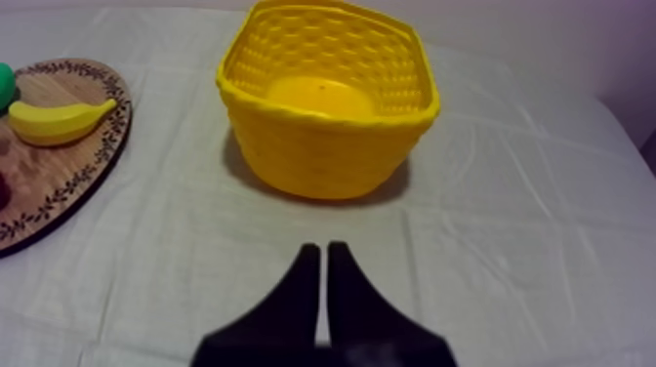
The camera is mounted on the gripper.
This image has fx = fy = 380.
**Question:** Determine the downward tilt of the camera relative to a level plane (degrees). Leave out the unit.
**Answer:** 48

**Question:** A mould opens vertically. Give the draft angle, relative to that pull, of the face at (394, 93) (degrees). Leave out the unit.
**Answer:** 14

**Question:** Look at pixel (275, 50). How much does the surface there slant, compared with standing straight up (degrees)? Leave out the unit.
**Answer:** 12

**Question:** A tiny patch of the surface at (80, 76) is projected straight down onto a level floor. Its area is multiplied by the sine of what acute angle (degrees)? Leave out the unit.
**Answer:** 80

